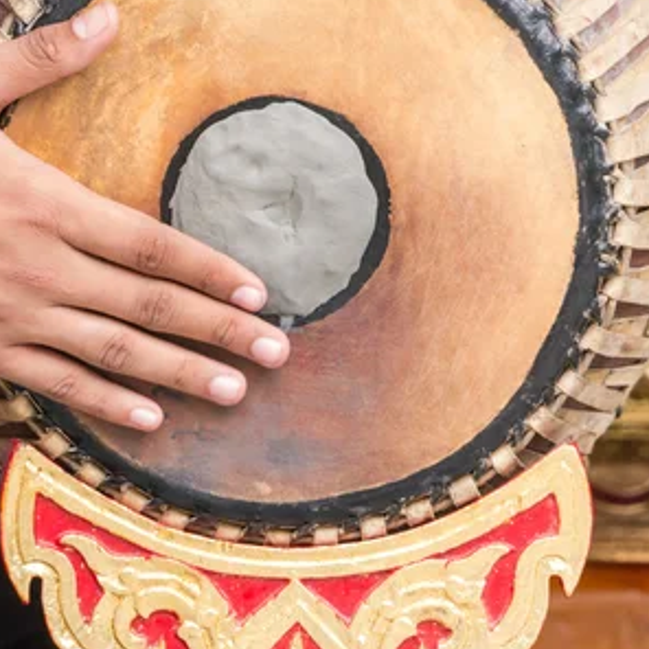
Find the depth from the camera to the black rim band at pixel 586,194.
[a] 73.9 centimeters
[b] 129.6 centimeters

a

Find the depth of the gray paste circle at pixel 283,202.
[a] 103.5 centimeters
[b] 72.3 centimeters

b

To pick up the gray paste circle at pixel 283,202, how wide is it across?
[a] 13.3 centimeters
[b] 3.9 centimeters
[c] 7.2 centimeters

c

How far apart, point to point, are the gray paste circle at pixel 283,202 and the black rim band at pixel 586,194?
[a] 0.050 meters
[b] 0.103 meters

b

